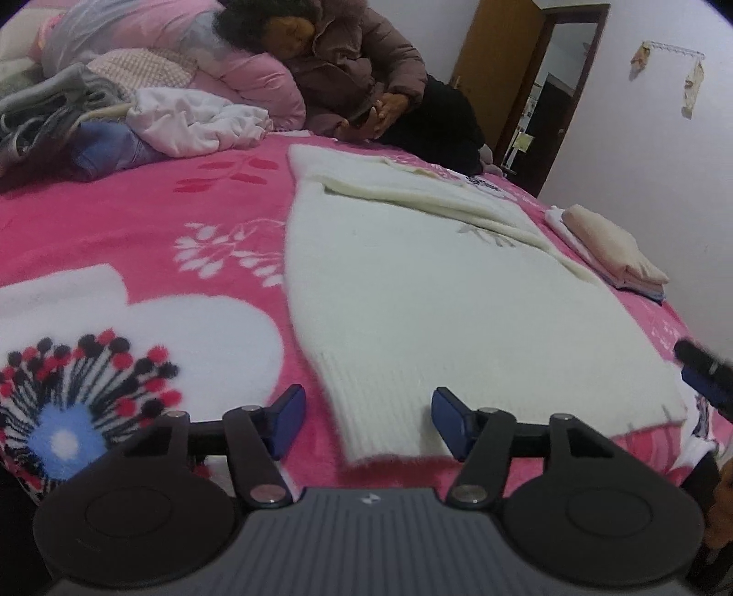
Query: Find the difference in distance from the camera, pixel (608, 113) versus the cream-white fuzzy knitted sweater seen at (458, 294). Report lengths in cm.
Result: 110.9 cm
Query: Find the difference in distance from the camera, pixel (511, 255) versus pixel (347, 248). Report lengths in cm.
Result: 12.5 cm
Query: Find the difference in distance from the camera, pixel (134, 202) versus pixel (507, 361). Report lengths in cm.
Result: 3.9 cm
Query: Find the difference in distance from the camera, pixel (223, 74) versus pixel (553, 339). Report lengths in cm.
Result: 31.0 cm
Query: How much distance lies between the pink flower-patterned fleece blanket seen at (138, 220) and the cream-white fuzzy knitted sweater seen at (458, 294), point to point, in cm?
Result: 27.8 cm
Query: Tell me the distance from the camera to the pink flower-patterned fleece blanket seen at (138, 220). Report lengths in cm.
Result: 23.2 cm
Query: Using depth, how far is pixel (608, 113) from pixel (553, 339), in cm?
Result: 208.3 cm
